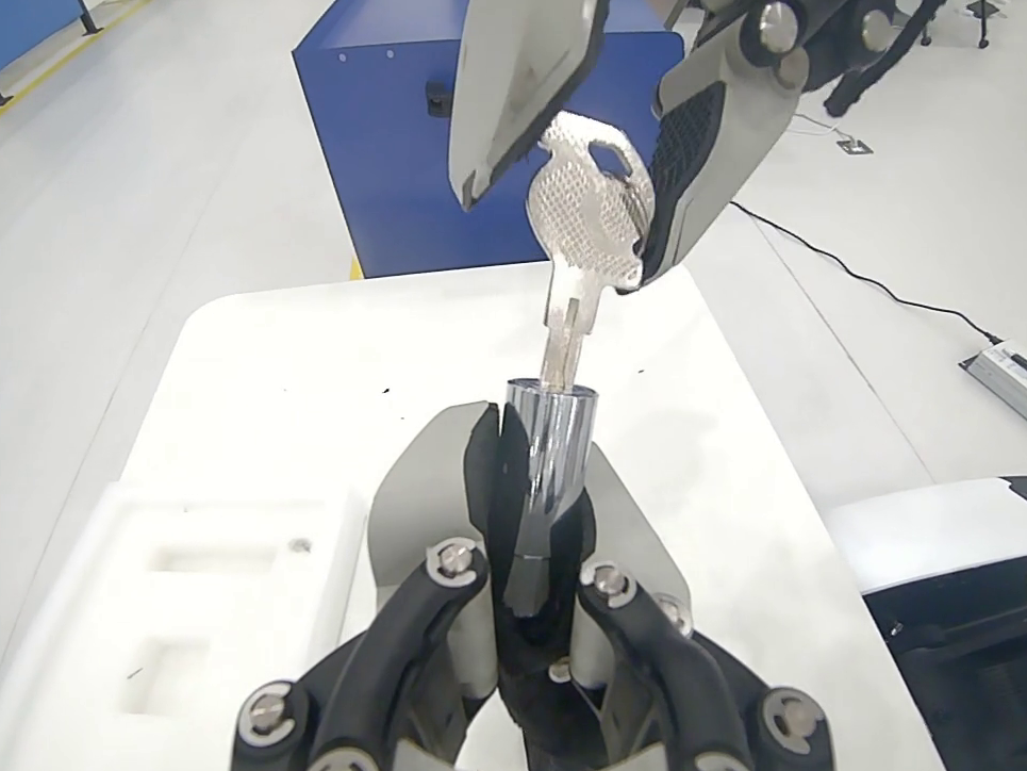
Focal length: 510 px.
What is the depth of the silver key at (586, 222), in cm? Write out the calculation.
Actual size ≈ 5.1 cm
Endpoints: (555, 391), (605, 123)
Apparent size = sqrt((605 - 555)^2 + (391 - 123)^2) = 273 px
Distance = focal length * actual size / apparent size = 510 * 5.1 / 273 = 9.5 cm
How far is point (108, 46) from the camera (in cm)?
326.1
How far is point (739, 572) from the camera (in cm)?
38.5
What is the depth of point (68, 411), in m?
1.298
